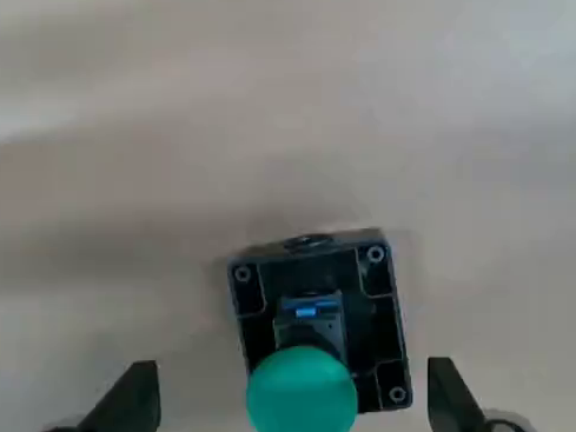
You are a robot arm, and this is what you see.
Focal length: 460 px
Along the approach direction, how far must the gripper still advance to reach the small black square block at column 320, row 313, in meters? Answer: Approximately 0.037 meters.
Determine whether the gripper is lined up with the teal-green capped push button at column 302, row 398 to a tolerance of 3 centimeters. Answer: yep
